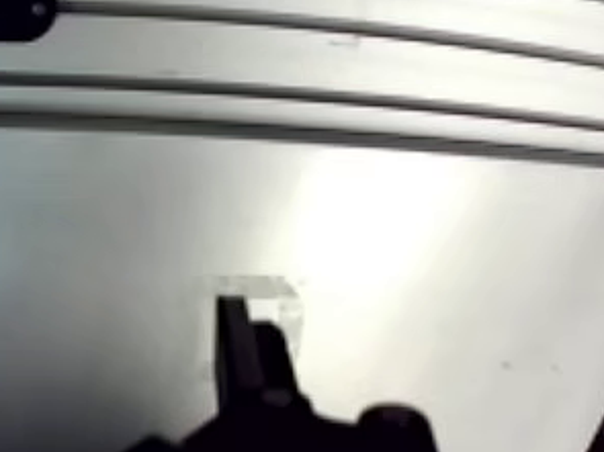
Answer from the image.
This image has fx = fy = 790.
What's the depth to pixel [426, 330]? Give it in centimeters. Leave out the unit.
63.5
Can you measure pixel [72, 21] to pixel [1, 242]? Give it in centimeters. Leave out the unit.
16.6
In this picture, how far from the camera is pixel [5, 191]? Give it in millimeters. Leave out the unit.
507
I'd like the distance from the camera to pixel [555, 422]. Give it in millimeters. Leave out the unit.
721
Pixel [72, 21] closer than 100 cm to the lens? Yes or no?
Yes
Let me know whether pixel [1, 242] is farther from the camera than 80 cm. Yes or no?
No
